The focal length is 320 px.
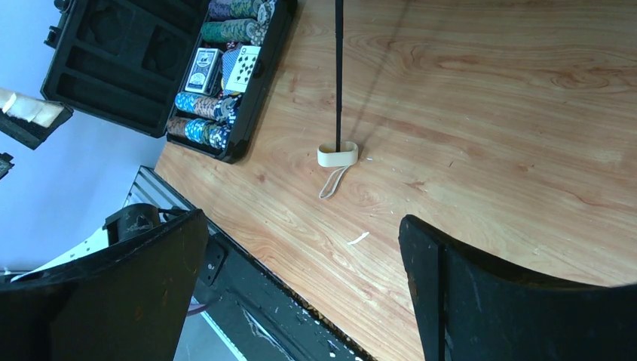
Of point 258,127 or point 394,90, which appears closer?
point 394,90

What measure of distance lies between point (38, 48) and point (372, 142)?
0.63 meters

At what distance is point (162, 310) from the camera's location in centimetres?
10.6

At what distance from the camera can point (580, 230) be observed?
295 millimetres

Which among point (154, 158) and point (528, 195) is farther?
point (154, 158)

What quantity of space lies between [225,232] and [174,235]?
0.48m

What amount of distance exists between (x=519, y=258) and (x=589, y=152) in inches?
4.70

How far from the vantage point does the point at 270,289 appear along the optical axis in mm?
481

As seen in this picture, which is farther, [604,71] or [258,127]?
[258,127]

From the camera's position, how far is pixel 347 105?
477mm

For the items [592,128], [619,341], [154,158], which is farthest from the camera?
[154,158]

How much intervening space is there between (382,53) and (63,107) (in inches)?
15.40

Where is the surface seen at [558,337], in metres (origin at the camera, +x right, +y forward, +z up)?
(0.040, 0.054, -0.026)

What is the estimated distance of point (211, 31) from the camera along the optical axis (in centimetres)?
63.4

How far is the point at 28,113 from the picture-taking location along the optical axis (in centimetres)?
31.3

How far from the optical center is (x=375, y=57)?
468 millimetres

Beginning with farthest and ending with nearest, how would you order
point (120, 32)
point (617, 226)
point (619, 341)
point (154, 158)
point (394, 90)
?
point (154, 158), point (120, 32), point (394, 90), point (617, 226), point (619, 341)

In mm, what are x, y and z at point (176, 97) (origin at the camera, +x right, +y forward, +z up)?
(-286, 644, 166)

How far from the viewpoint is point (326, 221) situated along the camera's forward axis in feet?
1.48

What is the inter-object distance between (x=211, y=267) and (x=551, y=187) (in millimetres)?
497

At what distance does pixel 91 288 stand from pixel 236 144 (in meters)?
0.49

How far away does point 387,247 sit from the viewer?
395 mm

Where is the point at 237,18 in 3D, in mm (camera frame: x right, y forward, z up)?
(-159, 622, 315)
